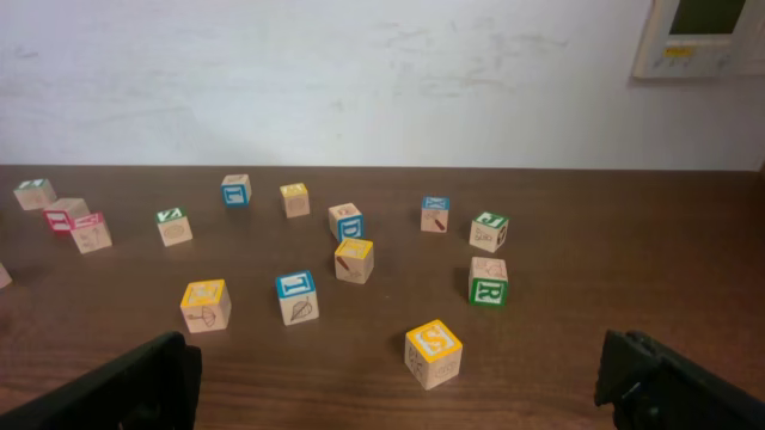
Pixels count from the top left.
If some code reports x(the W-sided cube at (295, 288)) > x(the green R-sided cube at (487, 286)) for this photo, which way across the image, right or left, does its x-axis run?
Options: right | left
left
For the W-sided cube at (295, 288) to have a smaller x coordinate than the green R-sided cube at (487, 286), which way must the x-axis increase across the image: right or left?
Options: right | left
right
